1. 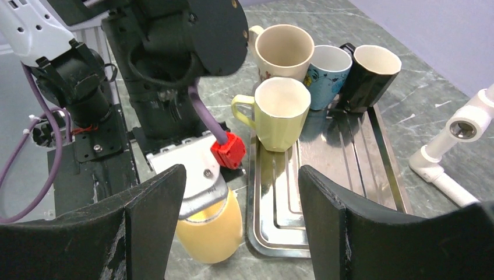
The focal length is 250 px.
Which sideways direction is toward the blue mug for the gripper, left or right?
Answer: right
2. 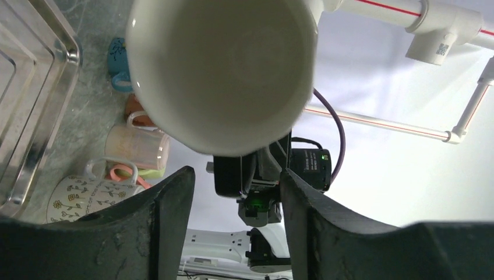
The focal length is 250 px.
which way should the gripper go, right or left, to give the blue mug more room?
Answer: right
